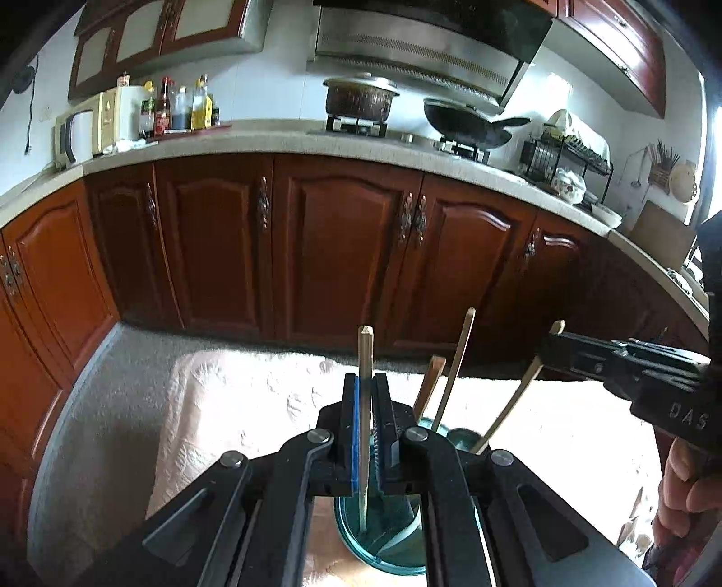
Who's farther from the camera here, the pale cloth-covered desk at (253, 398) or the teal cup at (361, 538)? Tell me briefly. The pale cloth-covered desk, by depth.
Which one is farther, camera-wise: the surface at (143, 348) or the surface at (578, 368)? Tell me briefly. The surface at (143, 348), it's more distant.
Please tell me the depth of the wooden chopstick at (364, 361) as seen from the camera. Tell me briefly. I'd say 0.11 m.
Is the surface at (340, 189) farther from the camera than the surface at (445, 538), or is it the other way around? Tell me briefly. That would be the surface at (340, 189).
